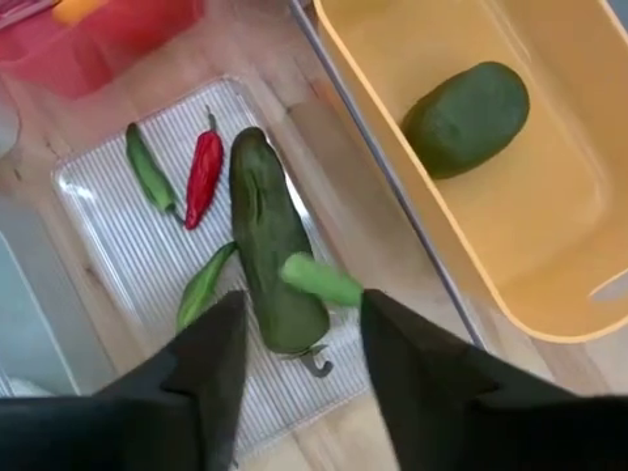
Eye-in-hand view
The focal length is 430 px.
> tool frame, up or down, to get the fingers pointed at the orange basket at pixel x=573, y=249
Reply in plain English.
In gripper coordinates, pointing straight at the orange basket at pixel x=573, y=249 requires the gripper to move down.
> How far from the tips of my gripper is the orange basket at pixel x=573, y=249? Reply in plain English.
The gap between the jaw tips and the orange basket is about 21.0 centimetres.
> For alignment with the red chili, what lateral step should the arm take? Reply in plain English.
Compared with the fingertips, the red chili sits off to the side by 4.5 centimetres left.
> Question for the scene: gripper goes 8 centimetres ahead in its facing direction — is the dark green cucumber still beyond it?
Yes.
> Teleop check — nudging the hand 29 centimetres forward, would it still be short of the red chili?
No.
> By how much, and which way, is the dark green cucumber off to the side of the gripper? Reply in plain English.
I need to move sideways to line up with the dark green cucumber, and the move is 1.0 centimetres left.
